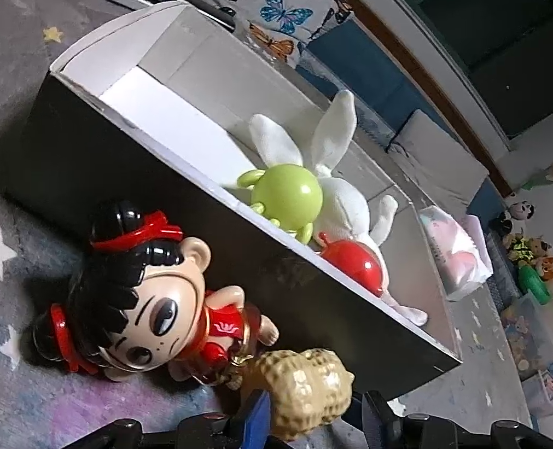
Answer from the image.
1. What's the distance from my viewpoint to the spot at 280,108?
1) 158 mm
2) 75 mm
3) 334 mm
3
2. In this picture, how far from the camera is the spot at 473,54?
1) 8199 mm
2) 14760 mm
3) 2530 mm
4) 4554 mm
3
3. What's the distance from my viewpoint to the spot at 146,151?
1) 225 mm
2) 97 mm
3) 147 mm
3
4. need distance the spot at 146,151 to the spot at 219,178
1) 31 mm
2) 53 mm
3) 150 mm
4) 89 mm
3
